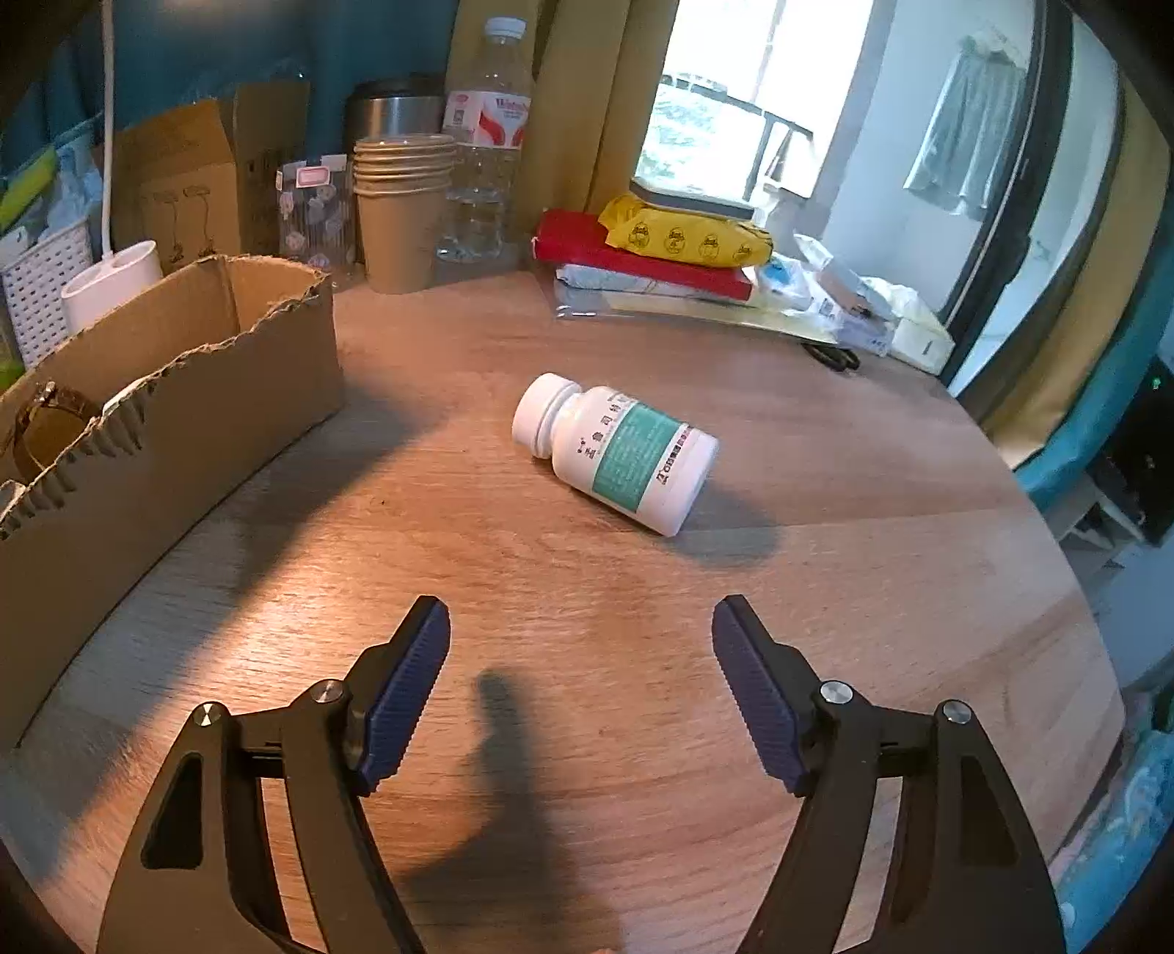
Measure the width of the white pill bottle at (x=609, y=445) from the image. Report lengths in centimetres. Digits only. 4.0
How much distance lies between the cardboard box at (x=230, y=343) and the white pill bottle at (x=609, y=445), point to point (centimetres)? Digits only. 14.6
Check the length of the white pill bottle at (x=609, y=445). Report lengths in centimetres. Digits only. 7.7
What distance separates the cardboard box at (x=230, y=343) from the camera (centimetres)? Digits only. 12.0
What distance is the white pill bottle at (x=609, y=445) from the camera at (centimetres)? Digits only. 16.4
